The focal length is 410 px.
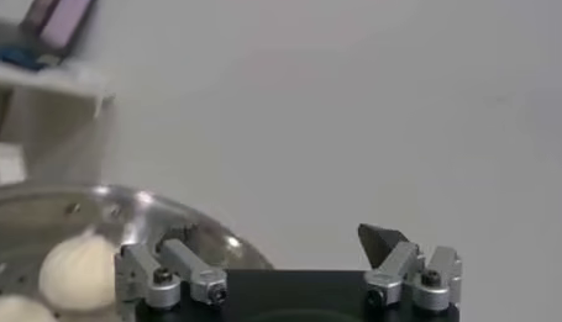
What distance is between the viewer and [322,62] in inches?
23.21

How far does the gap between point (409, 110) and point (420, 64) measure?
56 millimetres

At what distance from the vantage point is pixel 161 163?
831mm

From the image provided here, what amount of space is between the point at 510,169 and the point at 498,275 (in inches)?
4.29

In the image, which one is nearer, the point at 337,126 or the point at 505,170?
the point at 505,170

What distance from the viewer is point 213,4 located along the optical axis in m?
0.762

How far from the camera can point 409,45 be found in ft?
1.658

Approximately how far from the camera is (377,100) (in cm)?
53.1

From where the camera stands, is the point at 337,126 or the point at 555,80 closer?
the point at 555,80

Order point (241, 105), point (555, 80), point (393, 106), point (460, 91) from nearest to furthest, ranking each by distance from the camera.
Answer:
point (555, 80) → point (460, 91) → point (393, 106) → point (241, 105)

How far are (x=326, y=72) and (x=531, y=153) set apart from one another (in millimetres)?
277

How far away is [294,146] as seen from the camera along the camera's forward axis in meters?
0.616

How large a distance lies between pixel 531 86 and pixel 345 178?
0.238 m

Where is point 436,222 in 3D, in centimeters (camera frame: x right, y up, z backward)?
(17.6, -6.9, -47.4)

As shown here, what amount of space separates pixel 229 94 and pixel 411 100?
338mm

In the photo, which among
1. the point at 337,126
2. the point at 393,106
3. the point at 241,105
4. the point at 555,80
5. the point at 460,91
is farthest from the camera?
the point at 241,105

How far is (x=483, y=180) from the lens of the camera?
1.459 ft

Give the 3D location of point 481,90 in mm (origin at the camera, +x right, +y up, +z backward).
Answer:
(217, 77, -449)

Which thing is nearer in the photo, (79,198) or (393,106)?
(79,198)

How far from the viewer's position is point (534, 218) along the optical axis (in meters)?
0.413

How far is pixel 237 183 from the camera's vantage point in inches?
27.31

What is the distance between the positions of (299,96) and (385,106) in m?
0.144

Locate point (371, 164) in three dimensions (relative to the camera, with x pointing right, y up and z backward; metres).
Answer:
(0.115, -0.004, -0.532)
